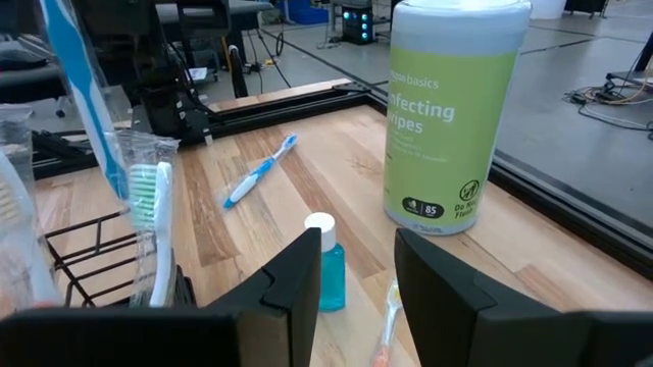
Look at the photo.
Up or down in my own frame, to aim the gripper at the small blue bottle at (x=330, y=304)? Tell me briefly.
Shift down.
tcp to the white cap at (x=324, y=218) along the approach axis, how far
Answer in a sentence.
To be level with the white cap at (x=324, y=218), the gripper must still advance 123 mm.
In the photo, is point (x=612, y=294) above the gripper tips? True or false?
False.
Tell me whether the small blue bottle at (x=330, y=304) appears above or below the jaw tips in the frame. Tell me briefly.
The small blue bottle at (x=330, y=304) appears below the jaw tips in the frame.
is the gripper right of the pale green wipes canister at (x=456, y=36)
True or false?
False.
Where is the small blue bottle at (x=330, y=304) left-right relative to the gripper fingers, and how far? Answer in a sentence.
In the left-right direction, the small blue bottle at (x=330, y=304) is displaced from the claw by 7 mm to the left.
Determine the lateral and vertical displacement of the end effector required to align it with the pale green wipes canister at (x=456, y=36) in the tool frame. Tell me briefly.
It's 84 mm to the right and 73 mm up.
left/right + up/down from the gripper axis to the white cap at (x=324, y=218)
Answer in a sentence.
Move the gripper 12 mm to the left and 53 mm down.
